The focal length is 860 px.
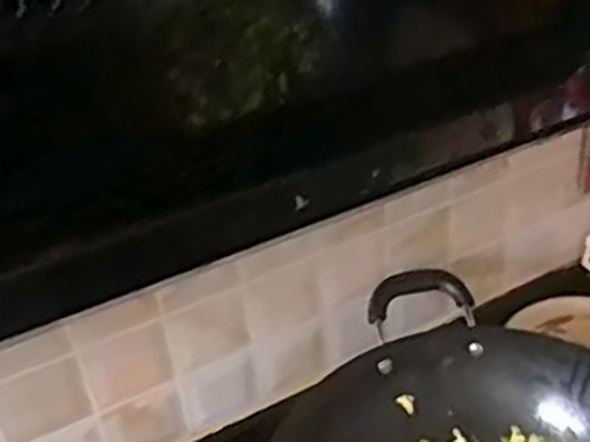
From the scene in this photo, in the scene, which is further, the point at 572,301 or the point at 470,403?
the point at 572,301

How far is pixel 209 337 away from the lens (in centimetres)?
80.1

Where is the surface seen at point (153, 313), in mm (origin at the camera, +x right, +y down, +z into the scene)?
(-119, 78, 755)

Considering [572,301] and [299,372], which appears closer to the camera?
[299,372]

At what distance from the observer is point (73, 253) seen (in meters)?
0.785

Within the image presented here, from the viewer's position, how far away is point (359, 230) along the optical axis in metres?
0.823

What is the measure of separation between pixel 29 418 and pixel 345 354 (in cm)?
30.1

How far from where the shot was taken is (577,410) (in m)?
0.768

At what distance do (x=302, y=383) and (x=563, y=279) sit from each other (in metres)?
0.338

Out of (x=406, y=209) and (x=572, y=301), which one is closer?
(x=406, y=209)

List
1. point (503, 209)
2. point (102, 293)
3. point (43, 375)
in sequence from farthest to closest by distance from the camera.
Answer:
point (503, 209) → point (102, 293) → point (43, 375)

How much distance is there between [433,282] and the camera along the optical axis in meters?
0.834

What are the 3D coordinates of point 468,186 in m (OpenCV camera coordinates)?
(0.175, -0.034, 0.856)

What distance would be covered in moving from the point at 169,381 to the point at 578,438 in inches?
14.64

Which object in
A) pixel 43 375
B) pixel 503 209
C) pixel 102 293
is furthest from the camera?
pixel 503 209

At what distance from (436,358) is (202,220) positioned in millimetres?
260

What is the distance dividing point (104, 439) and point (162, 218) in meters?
0.203

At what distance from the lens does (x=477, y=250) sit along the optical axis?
36.48 inches

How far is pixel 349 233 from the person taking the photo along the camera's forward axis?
820mm

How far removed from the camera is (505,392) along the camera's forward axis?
805 millimetres

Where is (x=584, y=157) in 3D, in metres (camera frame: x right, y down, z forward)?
(0.316, -0.069, 0.915)

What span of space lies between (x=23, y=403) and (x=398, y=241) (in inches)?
14.35

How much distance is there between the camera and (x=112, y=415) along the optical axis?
79.3cm
